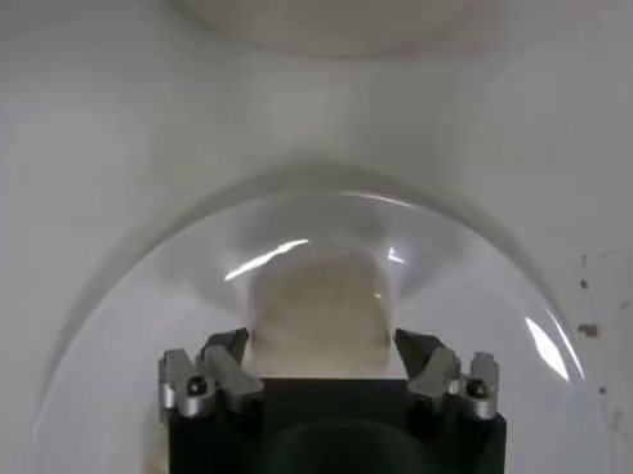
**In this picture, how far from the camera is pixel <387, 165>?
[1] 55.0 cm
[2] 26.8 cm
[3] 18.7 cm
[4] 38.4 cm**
2

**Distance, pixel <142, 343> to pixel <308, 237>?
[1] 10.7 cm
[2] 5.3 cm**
1

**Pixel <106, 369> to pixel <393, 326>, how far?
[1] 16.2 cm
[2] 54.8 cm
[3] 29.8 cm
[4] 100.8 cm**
1

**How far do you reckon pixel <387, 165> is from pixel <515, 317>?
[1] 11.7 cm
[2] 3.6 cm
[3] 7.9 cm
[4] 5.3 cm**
1

